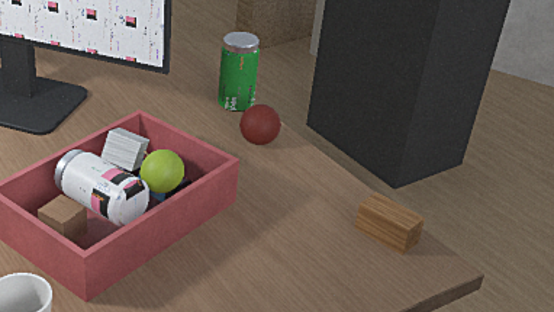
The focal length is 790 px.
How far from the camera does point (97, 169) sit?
1.03 meters

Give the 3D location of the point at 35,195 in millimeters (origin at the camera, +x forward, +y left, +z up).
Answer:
(1094, 343, -55)

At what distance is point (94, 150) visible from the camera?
45.87 inches

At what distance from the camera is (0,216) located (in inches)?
40.18

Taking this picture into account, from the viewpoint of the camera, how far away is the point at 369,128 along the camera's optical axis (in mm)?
2834

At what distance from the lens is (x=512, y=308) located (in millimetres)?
2386

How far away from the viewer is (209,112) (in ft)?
4.56

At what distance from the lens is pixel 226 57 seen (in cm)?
134.5

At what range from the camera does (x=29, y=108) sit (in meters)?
1.32

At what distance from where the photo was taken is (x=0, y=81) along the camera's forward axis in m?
1.39

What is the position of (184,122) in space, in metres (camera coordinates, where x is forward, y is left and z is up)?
(1.354, 0.157, 0.057)

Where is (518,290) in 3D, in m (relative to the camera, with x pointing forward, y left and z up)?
(2.453, -0.691, -0.396)

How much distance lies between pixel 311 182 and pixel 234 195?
0.447 feet
